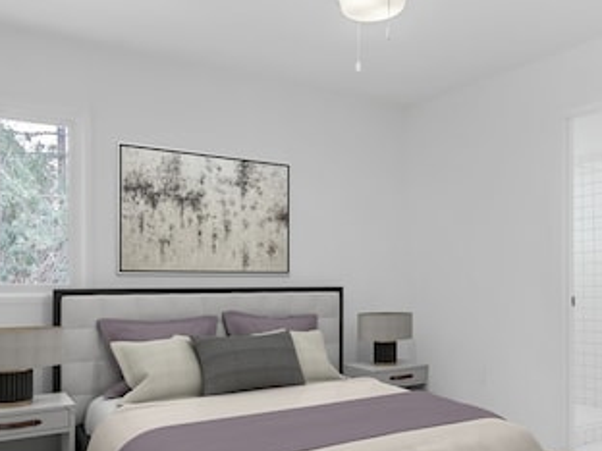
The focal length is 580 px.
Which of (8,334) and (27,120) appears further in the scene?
(27,120)

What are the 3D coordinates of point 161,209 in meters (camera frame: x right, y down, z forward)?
(-0.94, -0.10, 3.94)

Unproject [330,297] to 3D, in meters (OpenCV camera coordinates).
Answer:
(0.23, 0.57, 4.43)

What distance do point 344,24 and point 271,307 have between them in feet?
6.33

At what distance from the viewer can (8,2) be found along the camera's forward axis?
10.7ft

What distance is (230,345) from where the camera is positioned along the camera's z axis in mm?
3310

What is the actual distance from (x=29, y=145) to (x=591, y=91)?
3485 millimetres

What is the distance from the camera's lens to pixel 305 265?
14.8 feet

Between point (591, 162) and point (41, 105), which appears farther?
point (591, 162)

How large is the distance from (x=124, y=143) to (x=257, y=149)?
978 mm

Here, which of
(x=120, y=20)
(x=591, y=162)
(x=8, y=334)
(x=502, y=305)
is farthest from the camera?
(x=591, y=162)

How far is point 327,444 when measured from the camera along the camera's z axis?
7.54 ft

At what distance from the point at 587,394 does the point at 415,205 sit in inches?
93.9

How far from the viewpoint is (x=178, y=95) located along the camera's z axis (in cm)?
409

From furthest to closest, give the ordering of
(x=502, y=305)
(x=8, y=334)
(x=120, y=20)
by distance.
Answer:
(x=502, y=305)
(x=120, y=20)
(x=8, y=334)

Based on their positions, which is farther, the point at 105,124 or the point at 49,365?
the point at 105,124

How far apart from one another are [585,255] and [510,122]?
1.94 metres

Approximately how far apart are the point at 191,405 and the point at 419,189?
9.41ft

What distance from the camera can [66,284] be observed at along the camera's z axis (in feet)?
11.9

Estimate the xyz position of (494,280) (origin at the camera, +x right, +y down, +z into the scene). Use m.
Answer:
(1.43, 0.42, 4.22)

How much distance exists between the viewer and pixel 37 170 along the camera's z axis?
3.64 metres

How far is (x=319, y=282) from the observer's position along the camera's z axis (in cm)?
458

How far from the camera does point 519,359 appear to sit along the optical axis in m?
3.99
